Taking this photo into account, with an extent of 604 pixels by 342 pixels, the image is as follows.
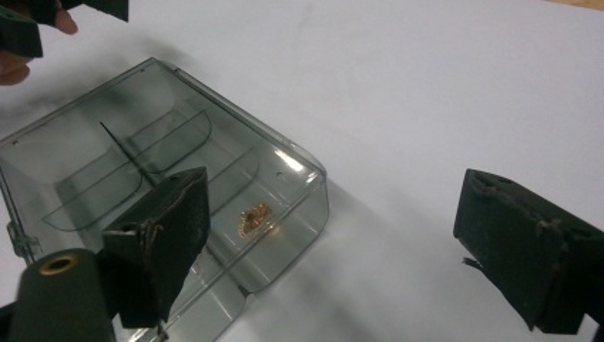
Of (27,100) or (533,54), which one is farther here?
(27,100)

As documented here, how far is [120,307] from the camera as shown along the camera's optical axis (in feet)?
0.220

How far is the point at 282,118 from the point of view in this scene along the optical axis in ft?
0.799

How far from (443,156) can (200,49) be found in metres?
0.272

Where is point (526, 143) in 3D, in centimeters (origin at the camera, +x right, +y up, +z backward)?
(14.4, 1.8, -19.6)

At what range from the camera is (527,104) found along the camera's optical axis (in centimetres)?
21.7

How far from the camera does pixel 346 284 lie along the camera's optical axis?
0.157 metres

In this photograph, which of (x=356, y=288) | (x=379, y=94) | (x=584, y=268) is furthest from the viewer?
(x=379, y=94)

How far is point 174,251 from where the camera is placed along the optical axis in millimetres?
74

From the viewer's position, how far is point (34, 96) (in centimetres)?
32.2

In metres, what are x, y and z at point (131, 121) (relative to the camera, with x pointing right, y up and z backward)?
(-0.137, 0.039, -0.248)

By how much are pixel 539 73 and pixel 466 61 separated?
0.170ft

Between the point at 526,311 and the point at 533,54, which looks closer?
the point at 526,311

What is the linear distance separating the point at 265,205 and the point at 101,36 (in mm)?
366

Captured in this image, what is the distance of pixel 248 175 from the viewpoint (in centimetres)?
20.9

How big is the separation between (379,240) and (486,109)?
5.17 inches

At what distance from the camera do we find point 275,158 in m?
0.166

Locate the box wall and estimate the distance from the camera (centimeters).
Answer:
(298, 205), 13.8 centimeters
